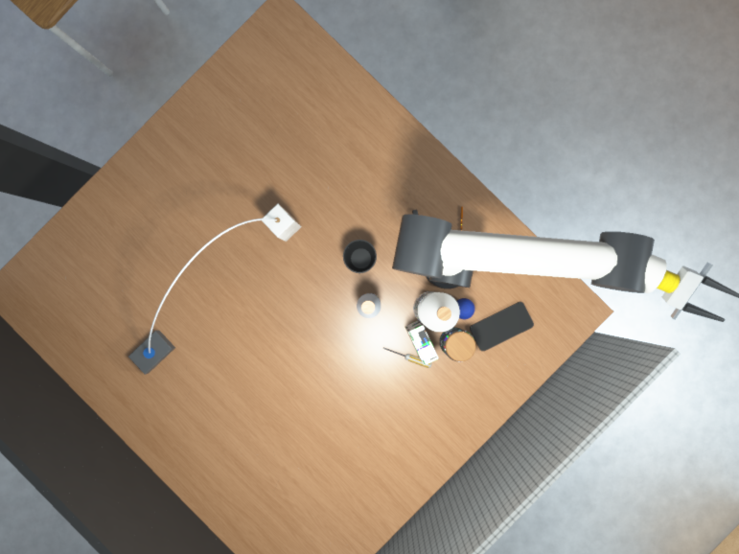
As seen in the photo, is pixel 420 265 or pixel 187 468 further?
pixel 187 468

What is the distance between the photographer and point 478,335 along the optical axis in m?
1.376

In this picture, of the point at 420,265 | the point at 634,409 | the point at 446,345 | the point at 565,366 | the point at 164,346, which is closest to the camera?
the point at 420,265

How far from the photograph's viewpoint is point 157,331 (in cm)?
138.2

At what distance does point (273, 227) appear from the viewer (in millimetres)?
1275

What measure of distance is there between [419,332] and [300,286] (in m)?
0.369

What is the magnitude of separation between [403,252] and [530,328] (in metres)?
0.560

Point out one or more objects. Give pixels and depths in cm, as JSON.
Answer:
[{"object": "cup", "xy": [359, 256], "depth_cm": 139.0}, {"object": "jar", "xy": [457, 344], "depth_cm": 126.8}, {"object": "bottle", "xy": [436, 311], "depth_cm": 109.6}]

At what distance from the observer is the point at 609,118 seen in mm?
2295

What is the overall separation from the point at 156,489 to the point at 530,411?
1.123 m

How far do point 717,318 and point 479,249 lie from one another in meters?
0.514

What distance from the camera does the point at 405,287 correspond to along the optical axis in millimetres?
1390

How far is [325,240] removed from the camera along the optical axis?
1.396 meters

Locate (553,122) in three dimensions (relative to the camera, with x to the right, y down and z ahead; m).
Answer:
(0.821, -0.691, 2.298)

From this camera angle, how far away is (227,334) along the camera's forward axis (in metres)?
1.395

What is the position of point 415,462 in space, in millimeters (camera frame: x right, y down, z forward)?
(124, 498, 1380)

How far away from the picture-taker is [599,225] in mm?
2286

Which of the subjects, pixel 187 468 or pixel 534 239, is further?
pixel 187 468
